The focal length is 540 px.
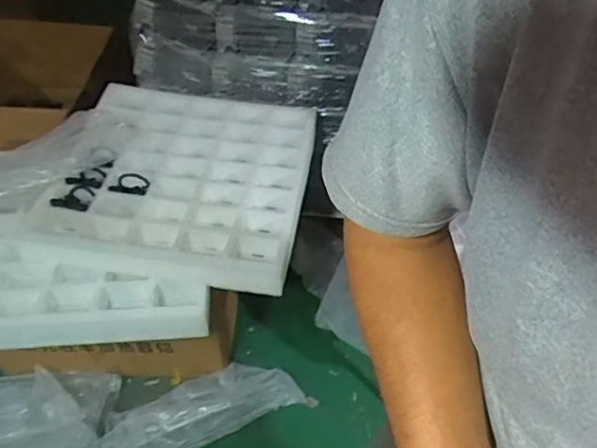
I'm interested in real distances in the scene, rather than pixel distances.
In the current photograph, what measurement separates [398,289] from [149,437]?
1130 millimetres

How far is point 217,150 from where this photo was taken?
4.186 feet

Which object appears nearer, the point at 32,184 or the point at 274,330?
the point at 32,184

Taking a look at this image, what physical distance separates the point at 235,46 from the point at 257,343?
0.788m

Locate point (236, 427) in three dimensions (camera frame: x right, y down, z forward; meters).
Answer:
(-0.152, 0.500, 1.334)

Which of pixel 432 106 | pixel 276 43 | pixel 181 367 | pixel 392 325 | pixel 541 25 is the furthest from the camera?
pixel 181 367

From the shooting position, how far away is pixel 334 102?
4.503 feet

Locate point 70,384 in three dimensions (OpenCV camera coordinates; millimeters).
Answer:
(-594, 417, 1426)

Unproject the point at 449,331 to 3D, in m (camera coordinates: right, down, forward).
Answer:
(0.103, 0.073, 0.366)

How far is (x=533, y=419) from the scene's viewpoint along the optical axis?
0.292 metres

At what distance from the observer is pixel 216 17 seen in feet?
4.336

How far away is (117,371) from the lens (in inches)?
55.48

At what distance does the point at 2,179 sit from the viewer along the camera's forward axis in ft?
3.688

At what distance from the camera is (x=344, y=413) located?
4.547 feet

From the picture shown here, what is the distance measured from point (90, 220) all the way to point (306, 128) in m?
0.536

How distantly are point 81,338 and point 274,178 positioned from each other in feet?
1.701

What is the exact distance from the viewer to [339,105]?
1.383 m

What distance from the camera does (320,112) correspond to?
1374 mm

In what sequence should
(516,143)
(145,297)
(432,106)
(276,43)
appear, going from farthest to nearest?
(276,43) → (145,297) → (432,106) → (516,143)

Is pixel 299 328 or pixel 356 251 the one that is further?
pixel 299 328

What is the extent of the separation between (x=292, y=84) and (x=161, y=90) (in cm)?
34.4

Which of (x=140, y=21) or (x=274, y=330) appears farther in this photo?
(x=274, y=330)

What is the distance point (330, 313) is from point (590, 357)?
3.620 feet
